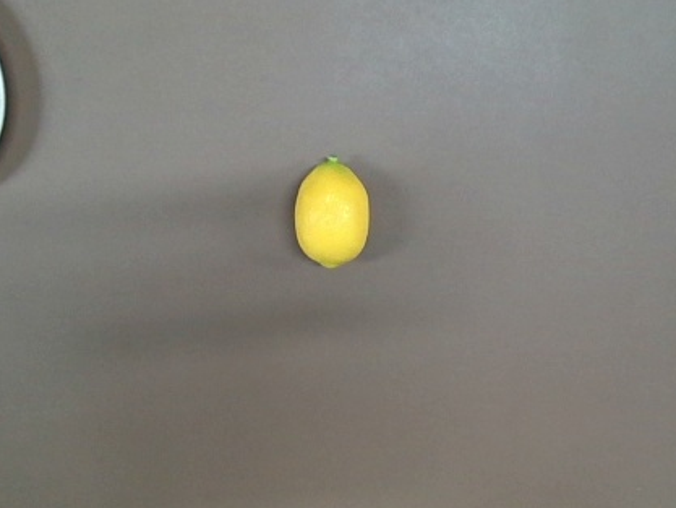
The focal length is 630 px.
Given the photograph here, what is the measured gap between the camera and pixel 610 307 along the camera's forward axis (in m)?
0.574

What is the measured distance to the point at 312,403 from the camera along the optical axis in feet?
2.022

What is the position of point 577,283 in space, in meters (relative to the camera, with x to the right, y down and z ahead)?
(0.224, 0.027, 0.570)

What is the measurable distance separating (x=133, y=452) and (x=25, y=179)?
0.283 meters

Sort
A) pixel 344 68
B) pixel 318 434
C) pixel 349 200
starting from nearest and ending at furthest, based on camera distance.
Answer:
1. pixel 349 200
2. pixel 344 68
3. pixel 318 434

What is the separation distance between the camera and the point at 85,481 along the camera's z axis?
653 mm

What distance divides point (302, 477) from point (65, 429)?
24.5 cm

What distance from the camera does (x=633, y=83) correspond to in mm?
528

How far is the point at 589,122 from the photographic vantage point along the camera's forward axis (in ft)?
1.763

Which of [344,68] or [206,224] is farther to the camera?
[206,224]

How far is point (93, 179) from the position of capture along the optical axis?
57.8cm

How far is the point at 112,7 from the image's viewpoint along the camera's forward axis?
54.3 cm

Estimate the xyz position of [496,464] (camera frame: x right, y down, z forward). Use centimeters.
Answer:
(16.3, 21.7, 62.0)

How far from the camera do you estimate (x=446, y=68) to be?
53.5cm

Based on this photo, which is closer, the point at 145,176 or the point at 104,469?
the point at 145,176

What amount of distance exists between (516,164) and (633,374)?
238 mm

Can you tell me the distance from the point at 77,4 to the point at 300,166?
0.222 meters

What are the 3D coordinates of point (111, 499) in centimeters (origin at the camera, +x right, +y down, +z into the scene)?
(-23.9, 25.9, 65.7)

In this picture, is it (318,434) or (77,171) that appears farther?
(318,434)

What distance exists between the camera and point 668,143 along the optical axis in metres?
0.536

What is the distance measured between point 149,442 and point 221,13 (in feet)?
1.351

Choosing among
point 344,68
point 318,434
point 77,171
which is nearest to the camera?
point 344,68

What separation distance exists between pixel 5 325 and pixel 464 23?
1.652 feet
